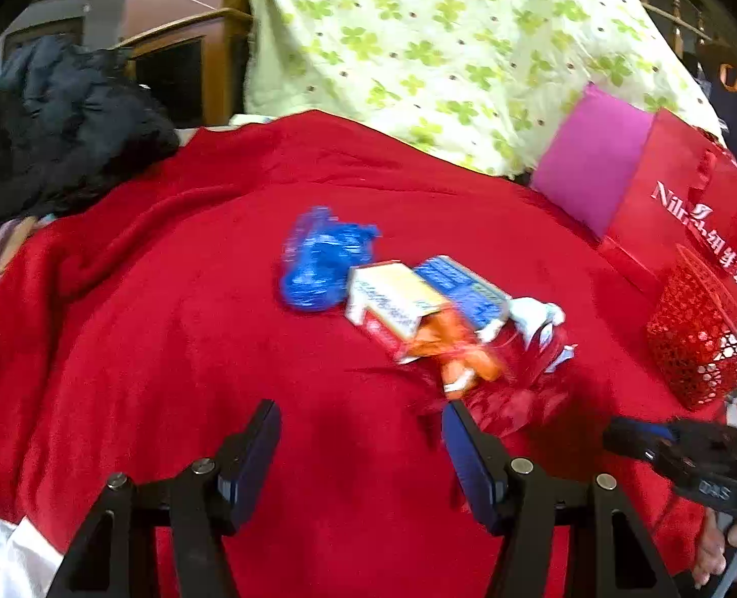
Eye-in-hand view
Can you tell if the spot at pixel 393,397 is closer to the camera than the spot at pixel 457,135?
Options: Yes | No

Yes

If I'm looking through this camera, how far away is the spot at pixel 123,145?
Options: 20 cm | 30 cm | 13 cm

30 cm

hey which is further back, the spot at pixel 386,448 or the spot at pixel 278,314
Options: the spot at pixel 386,448 | the spot at pixel 278,314

the spot at pixel 278,314

distance the spot at pixel 399,421 and the spot at pixel 100,296
Options: 34 cm | 69 cm | 276 cm | 138 cm

34 cm

Is the distance from the camera to the spot at pixel 399,421 greater than the distance to the spot at pixel 100,296?
Options: Yes | No

No

What is the true 3D distance from the spot at pixel 123,145 to the spot at pixel 457,135?
Options: 195 cm | 126 cm | 302 cm | 81 cm

81 cm

